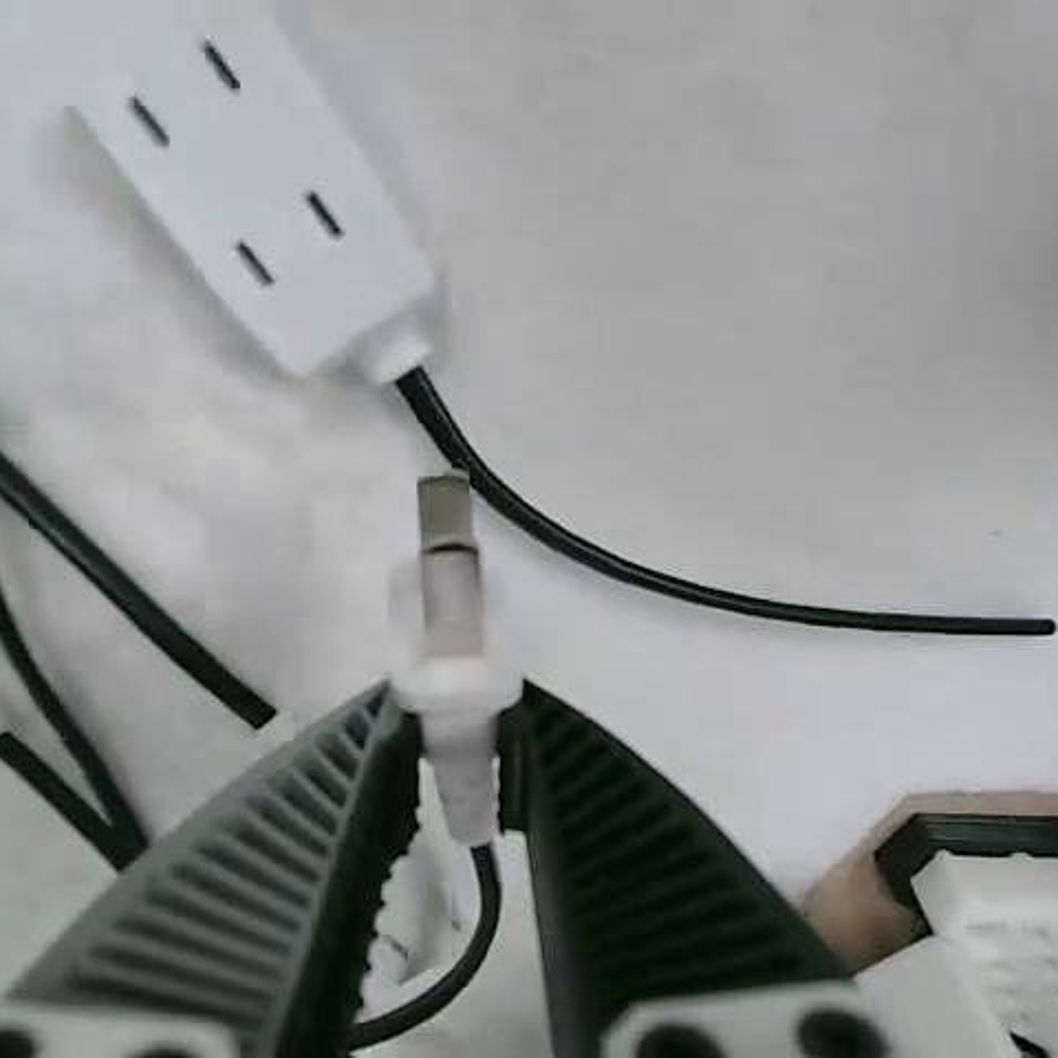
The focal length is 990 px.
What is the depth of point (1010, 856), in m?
0.195
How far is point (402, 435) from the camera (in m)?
0.169
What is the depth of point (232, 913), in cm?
8.9
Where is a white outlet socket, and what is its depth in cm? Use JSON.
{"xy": [256, 188], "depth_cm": 13.6}
